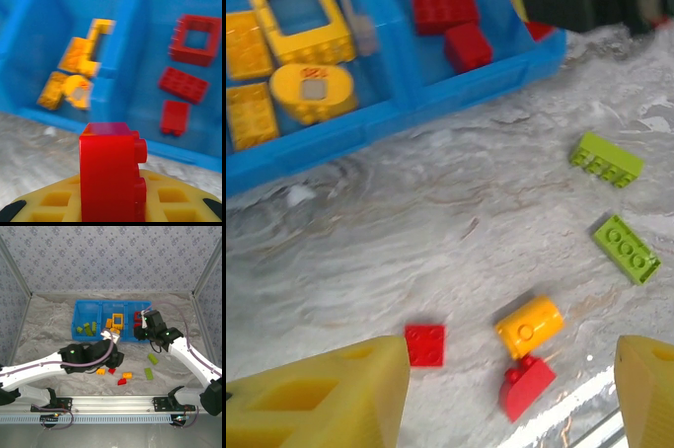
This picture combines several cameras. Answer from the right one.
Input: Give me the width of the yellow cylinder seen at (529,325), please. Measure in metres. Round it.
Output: 0.03
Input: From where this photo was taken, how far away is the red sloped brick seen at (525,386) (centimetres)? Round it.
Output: 29
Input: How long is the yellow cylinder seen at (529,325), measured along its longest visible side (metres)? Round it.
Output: 0.05
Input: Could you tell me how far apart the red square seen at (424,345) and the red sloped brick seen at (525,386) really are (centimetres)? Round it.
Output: 8
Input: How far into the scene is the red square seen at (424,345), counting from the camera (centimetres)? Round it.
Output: 29
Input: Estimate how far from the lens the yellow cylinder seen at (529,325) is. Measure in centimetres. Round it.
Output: 30
